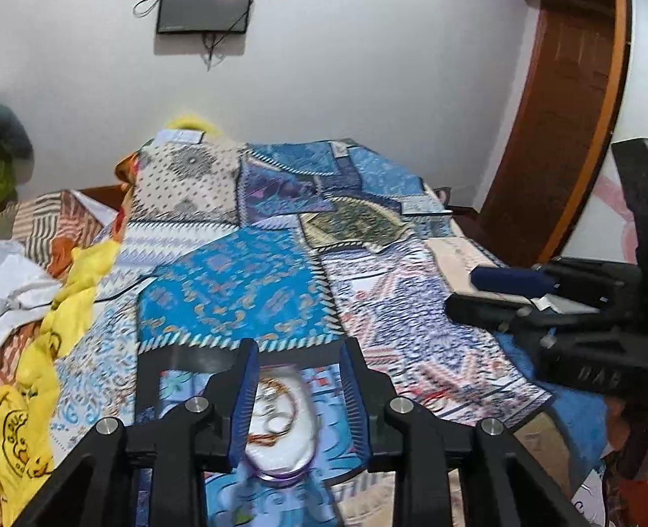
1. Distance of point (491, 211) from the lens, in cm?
Roughly 210.3 cm from the viewpoint.
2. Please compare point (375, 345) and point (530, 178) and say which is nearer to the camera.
Going with point (375, 345).
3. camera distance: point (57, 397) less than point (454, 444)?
no
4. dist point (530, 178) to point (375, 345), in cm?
206.9 cm or so.
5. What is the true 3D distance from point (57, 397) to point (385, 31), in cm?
They're about 182.2 cm apart.
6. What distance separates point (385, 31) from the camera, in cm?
Looks like 124.4 cm.
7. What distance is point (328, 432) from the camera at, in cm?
It's roughly 23.5 cm from the lens.
